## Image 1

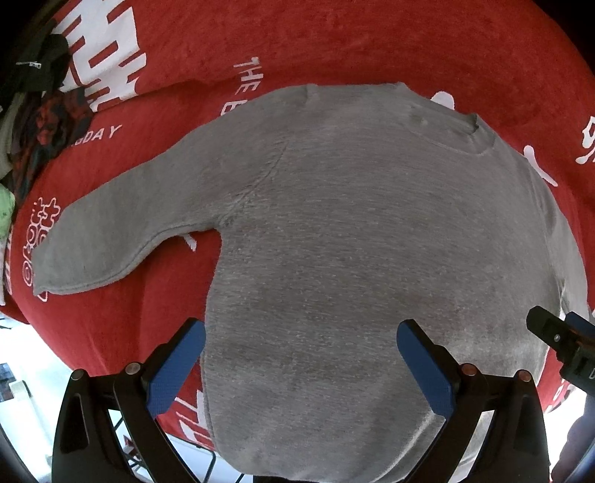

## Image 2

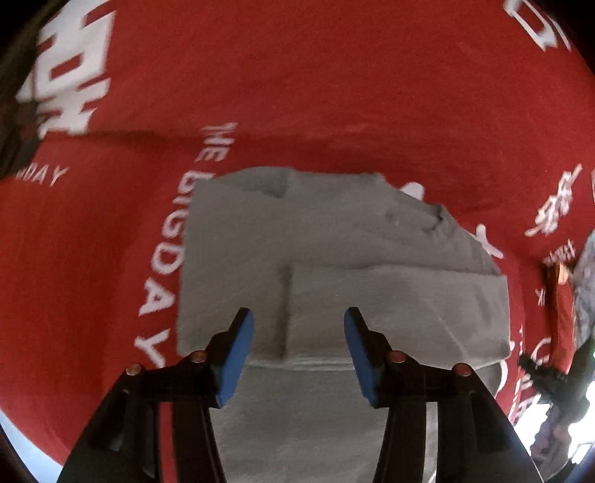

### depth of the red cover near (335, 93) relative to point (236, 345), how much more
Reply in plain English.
Taking point (236, 345) as the reference, the red cover near (335, 93) is farther away by 84 mm.

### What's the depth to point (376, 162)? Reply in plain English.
The z-distance from the camera to point (376, 162) is 262 mm.

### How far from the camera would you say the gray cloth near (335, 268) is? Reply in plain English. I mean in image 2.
From where the picture was taken, the gray cloth near (335, 268) is about 194 mm away.

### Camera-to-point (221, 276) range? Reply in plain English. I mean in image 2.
By my estimate, point (221, 276) is 166 mm from the camera.

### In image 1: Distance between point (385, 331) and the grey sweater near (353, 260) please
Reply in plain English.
A straight line from point (385, 331) to the grey sweater near (353, 260) would be 56 mm long.

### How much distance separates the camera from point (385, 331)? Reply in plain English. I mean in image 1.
The scene depth at point (385, 331) is 147 mm.

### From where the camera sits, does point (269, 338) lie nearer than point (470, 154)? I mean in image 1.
yes

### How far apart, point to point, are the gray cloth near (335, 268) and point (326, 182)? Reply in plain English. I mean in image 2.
distance from the gray cloth near (335, 268) to point (326, 182) is roughly 94 mm

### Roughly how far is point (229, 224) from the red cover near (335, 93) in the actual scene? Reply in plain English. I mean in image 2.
The 3D distance between point (229, 224) and the red cover near (335, 93) comes to 156 mm.

